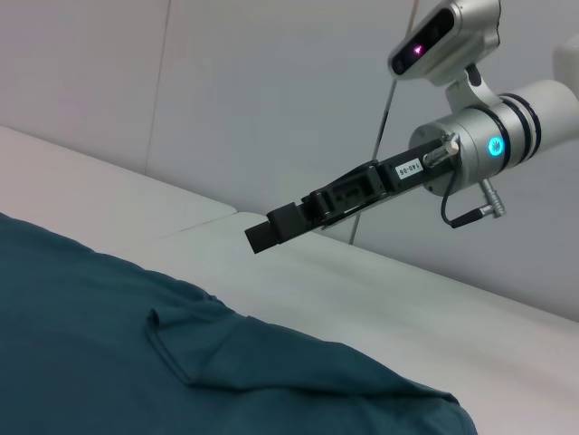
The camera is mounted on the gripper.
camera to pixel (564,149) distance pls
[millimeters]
Pixel (564,149) lies at roughly 728 mm from the camera.
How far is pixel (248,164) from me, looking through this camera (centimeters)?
Measured from the camera, pixel (248,164) is 89.3 cm away.
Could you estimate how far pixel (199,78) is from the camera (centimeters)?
Pixel (199,78) lies at roughly 89.7 cm from the camera.
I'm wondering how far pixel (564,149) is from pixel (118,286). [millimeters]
A string stretched from pixel (118,286) to pixel (564,149) would measure 583 mm.
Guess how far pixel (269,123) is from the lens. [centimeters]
The distance between the lens and pixel (269,123) is 86.7 cm.
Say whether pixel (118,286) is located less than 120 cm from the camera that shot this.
yes
